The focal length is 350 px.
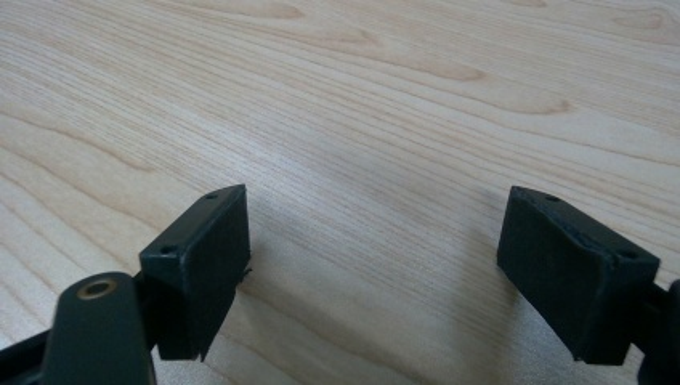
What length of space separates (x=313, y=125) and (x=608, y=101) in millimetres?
111

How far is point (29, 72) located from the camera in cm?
14.1

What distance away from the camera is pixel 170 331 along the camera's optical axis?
0.211 ft

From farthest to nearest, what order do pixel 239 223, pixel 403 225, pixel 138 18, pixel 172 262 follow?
pixel 138 18, pixel 403 225, pixel 239 223, pixel 172 262

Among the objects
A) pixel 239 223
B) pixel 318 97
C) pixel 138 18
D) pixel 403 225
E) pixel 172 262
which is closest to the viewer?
pixel 172 262

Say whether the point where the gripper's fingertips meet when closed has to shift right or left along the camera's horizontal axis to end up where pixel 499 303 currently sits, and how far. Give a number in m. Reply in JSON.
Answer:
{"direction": "right", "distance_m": 0.036}

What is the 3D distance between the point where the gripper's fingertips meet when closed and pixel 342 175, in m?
0.015

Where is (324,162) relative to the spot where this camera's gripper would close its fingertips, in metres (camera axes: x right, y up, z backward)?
(-0.014, 0.016, -0.006)

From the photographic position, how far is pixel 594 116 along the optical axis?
12.7 cm

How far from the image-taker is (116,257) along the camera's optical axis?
0.104 m

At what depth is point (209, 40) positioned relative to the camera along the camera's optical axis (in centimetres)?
14.9

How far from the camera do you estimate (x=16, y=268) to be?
10.2cm

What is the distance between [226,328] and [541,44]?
0.161 metres

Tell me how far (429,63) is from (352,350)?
0.364 feet

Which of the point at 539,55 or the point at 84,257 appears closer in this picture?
the point at 84,257

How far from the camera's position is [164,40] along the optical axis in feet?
0.489

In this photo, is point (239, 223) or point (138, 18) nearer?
point (239, 223)

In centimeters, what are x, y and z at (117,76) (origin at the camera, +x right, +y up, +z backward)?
(-8.9, 4.7, -13.9)

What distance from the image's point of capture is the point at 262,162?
0.390ft

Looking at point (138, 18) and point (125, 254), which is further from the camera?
point (138, 18)

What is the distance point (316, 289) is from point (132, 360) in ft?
0.186

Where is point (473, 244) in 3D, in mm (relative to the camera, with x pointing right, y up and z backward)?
(40, -16, -104)

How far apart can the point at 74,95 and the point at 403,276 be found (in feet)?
0.462

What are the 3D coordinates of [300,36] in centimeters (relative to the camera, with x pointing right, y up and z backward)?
(-1.7, 6.7, -15.0)

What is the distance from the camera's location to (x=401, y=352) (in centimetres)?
9.1

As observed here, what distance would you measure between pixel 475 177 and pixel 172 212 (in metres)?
0.099

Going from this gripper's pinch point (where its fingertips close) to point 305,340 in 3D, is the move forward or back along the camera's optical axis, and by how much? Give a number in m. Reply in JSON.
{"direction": "back", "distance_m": 0.020}
